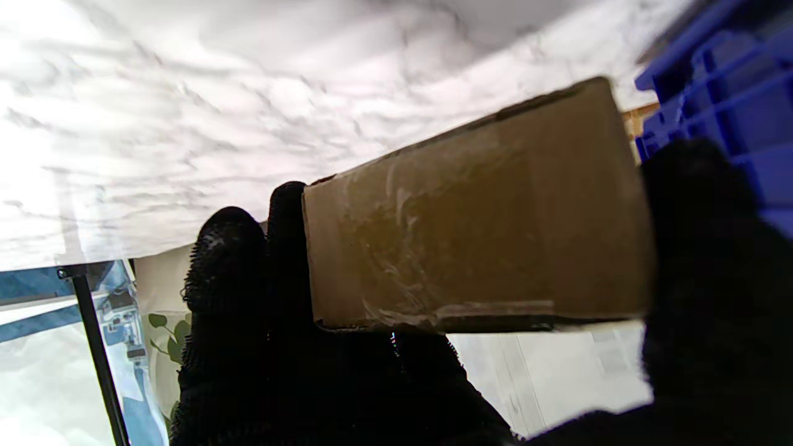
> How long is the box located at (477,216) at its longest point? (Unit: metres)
Probably 0.075 m.
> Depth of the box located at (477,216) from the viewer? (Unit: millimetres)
The camera is 68 mm from the box located at (477,216).
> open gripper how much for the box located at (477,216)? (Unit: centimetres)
It's about 4.3 cm across.
